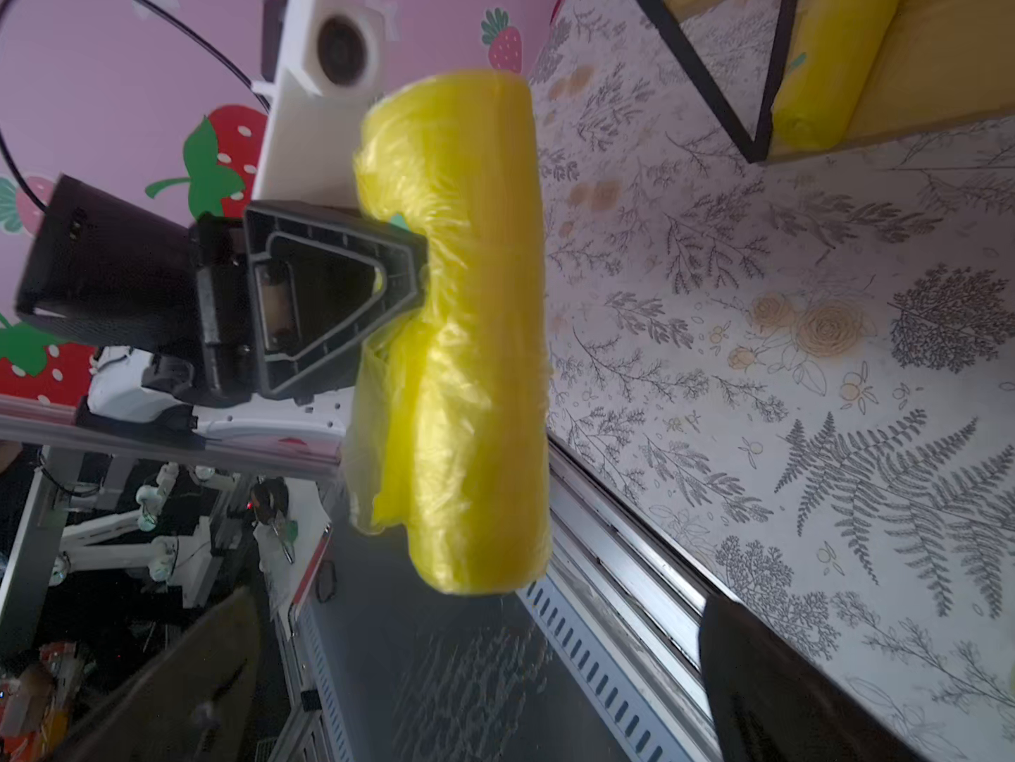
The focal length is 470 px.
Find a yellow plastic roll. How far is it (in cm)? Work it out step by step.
Position in the image: (446, 445)
Edges: (442, 75), (447, 592)
Apparent size = sqrt((447 - 442)^2 + (592 - 75)^2) = 517 px
Physical size: about 13.7 cm
Depth = focal length * physical size / apparent size = 470 * 13.7 / 517 = 12.5 cm
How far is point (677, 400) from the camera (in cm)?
40.0
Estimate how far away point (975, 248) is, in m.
0.283
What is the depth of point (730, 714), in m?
0.084
